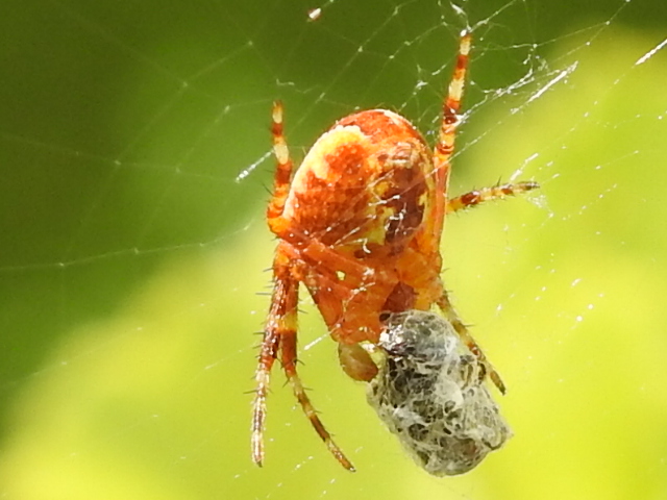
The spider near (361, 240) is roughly 0.5 inches across.
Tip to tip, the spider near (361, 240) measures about 0.7 inches.
